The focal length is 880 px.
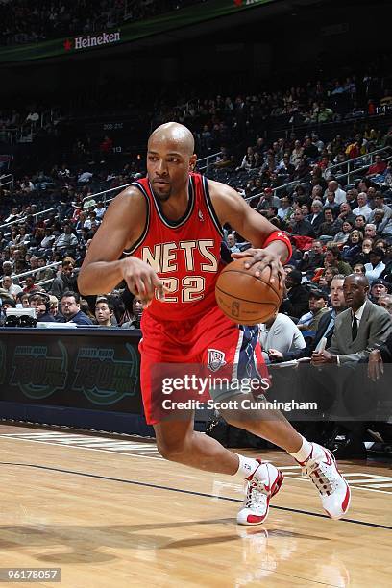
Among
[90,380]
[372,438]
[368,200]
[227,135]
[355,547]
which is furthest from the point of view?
[227,135]

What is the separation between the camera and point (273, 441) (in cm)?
436

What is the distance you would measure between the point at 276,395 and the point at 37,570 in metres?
4.68

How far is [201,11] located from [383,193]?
1205 cm

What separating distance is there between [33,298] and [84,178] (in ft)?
43.4

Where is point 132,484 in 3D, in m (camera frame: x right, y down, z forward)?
(-0.44, 1.31, 6.03)

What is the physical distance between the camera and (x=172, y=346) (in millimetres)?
4340

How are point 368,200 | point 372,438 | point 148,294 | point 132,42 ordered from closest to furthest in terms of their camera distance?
point 148,294, point 372,438, point 368,200, point 132,42

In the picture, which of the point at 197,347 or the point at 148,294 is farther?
the point at 197,347

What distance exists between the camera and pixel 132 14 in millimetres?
26594

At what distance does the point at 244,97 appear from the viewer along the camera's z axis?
25250 millimetres

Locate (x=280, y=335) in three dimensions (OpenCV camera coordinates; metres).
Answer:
(0.77, 0.38, 8.05)

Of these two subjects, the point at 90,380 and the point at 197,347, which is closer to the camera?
the point at 197,347

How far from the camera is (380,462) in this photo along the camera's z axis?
7.26m

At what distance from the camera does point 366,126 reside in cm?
1856

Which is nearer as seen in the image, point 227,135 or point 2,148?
point 227,135

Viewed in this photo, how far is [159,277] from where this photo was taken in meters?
4.23

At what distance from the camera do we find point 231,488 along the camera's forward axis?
19.5 ft

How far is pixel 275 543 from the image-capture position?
158 inches

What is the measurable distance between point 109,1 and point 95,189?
750 cm

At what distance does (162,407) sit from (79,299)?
897cm

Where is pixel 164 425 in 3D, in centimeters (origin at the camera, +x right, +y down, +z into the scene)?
(-15, 64, 427)

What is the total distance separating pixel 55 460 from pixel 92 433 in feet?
6.77
